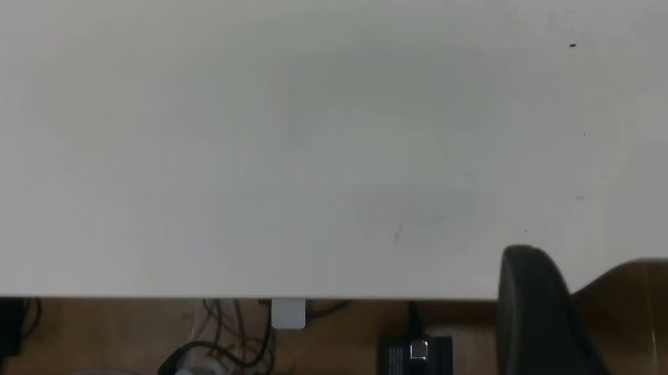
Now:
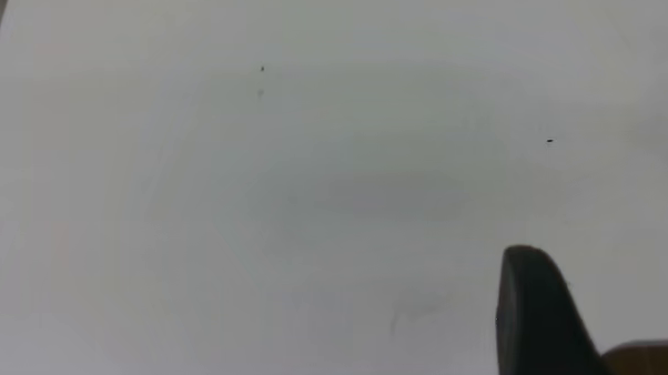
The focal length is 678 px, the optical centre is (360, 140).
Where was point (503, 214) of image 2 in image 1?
[516, 124]
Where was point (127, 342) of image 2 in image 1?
[127, 244]
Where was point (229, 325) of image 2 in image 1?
[230, 231]
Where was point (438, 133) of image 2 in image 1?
[452, 35]
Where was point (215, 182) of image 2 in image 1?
[214, 82]
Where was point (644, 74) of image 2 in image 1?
out of view
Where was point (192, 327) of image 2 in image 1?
[193, 232]
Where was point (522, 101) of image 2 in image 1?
[544, 1]
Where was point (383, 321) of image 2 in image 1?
[387, 231]
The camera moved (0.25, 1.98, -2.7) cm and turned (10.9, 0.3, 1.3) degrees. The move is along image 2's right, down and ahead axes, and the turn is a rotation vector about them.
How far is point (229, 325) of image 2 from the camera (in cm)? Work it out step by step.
Match in image 1: (230, 231)
Lens distortion: small
Without the rotation = (230, 231) rotated by (-10.9, -0.3, -1.3) degrees = (224, 371)
Parallax in y = 371 − 325 = 46 px
Pixels from centre = 371 − 140 = 231 px
Depth = (focal length × move down − pixels from centre × move ahead) / parallax = (678 × 1.98 − 231 × (-2.7)) / 46 = (1342.44 − (-623.7)) / 46 = 1966.14 / 46 = 42.7 cm
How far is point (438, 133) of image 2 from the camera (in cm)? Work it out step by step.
Match in image 1: (452, 35)
Lens distortion: small
Without the rotation = (452, 35) rotated by (-10.9, -0.3, -1.3) degrees = (446, 163)
Parallax in y = 163 − 133 = 30 px
Pixels from centre = 163 − 140 = 23 px
Depth = (focal length × move down − pixels from centre × move ahead) / parallax = (678 × 1.98 − 23 × (-2.7)) / 30 = (1342.44 − (-62.1)) / 30 = 1404.54 / 30 = 46.8 cm
